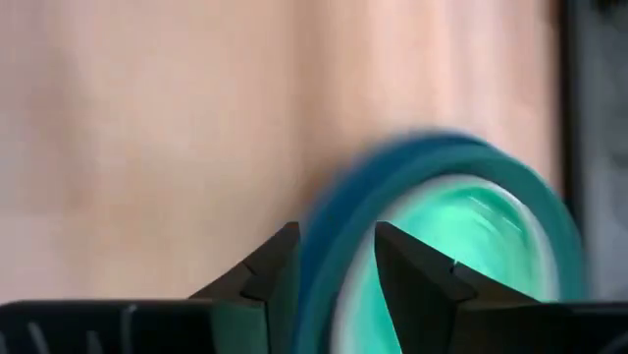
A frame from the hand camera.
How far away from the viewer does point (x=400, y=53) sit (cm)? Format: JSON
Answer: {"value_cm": 22.8}
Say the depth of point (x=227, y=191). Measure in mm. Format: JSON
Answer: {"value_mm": 179}
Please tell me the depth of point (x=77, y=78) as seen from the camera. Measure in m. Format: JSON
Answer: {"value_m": 0.149}
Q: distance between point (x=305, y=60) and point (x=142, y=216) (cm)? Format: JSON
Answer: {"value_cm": 12.9}
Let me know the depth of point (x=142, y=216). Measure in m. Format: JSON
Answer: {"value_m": 0.162}
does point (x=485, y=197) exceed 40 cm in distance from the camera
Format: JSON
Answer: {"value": false}
